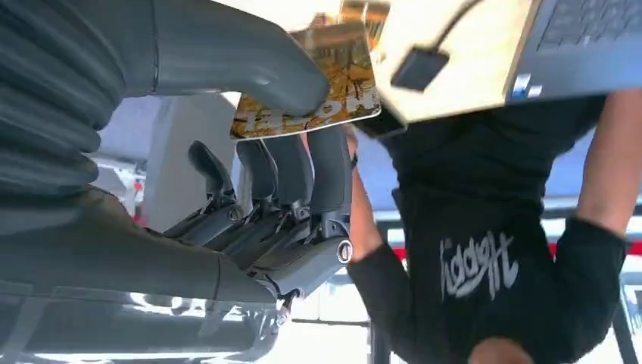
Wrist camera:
Q1. Is pixel column 480, row 54 less than 1000 mm from the camera?
A1. yes

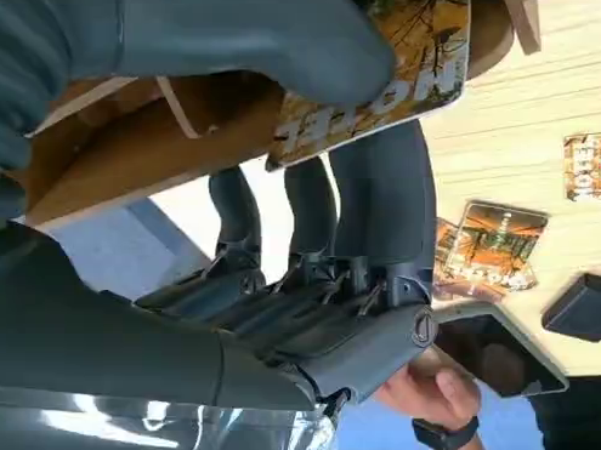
Q2. Is pixel column 438, row 368 less than 1000 mm from the camera?
A2. yes

